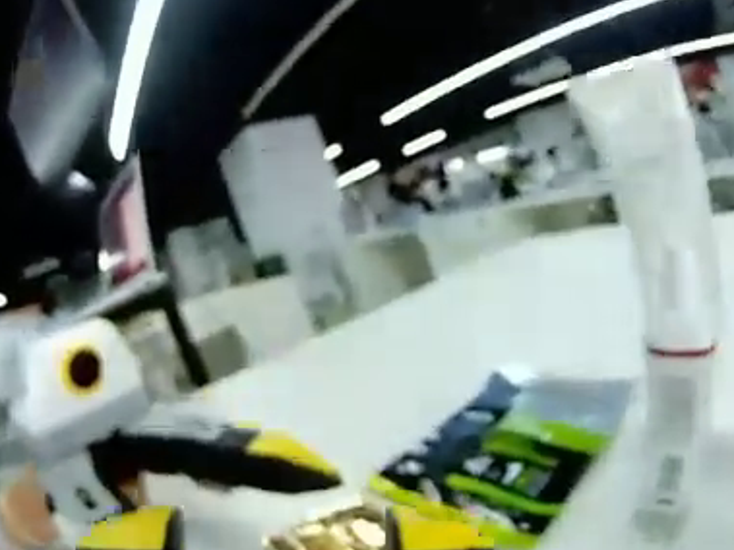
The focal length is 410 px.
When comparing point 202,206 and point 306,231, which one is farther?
point 202,206

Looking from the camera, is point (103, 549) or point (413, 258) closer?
point (103, 549)

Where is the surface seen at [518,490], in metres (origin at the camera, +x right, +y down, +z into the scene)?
(0.081, 0.104, 0.178)

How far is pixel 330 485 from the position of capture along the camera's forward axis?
172mm

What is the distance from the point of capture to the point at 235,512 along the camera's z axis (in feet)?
0.740

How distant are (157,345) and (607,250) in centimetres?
176.2

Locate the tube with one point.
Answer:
(661, 239)

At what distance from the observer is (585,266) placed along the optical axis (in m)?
0.584

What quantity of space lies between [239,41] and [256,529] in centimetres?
370.5

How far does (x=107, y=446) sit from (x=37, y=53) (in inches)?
37.01

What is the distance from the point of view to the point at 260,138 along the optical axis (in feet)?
13.570

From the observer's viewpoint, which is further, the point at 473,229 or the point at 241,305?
the point at 473,229

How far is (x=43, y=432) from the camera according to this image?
0.473 feet

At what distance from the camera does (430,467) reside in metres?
0.223

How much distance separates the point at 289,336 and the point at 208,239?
3026 mm

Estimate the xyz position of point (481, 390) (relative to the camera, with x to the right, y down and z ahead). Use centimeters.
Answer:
(9.2, 8.6, 30.6)

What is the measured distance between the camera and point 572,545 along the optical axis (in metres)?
0.134

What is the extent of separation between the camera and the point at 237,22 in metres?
2.756
